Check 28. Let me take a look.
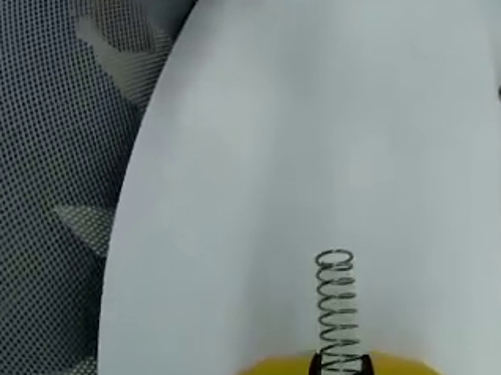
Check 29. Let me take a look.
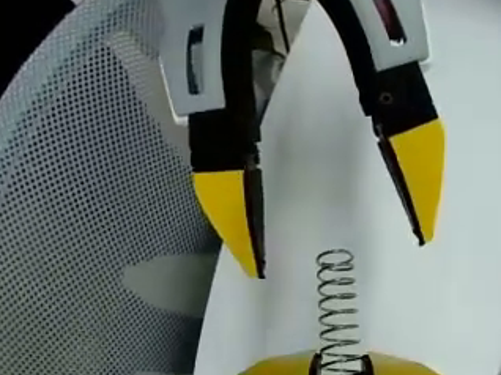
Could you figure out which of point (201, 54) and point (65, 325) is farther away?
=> point (65, 325)
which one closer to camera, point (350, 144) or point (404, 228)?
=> point (404, 228)
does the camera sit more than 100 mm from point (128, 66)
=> yes
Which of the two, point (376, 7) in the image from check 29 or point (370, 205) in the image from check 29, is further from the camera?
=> point (370, 205) in the image from check 29
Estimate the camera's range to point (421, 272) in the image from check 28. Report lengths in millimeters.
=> about 140 mm
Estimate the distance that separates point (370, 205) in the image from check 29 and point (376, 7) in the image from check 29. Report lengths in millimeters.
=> about 169 mm
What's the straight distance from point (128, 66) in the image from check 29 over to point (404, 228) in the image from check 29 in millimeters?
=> about 231 mm
